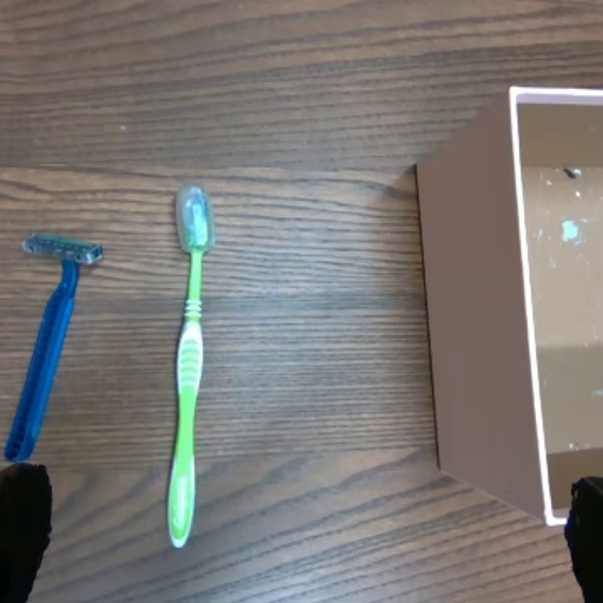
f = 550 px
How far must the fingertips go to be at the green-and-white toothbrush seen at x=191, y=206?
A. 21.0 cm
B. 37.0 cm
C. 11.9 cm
A. 21.0 cm
